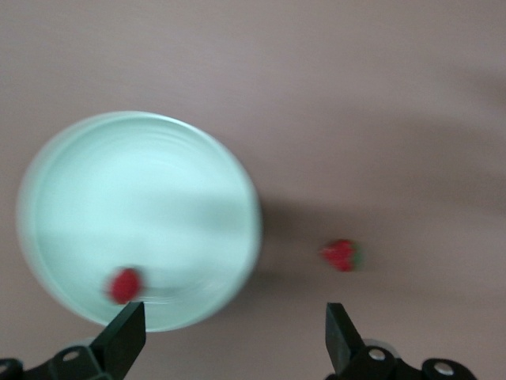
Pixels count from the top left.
Query: What forward distance along the gripper's pointing direction separates the fingertips from the mint-green plate seen at <137, 190>?
(A) 198mm
(B) 122mm
Result: (B) 122mm
Query: For alignment with the mint-green plate seen at <137, 190>, what lateral step should the arm take?
(A) left 98mm
(B) right 98mm
Result: (A) left 98mm
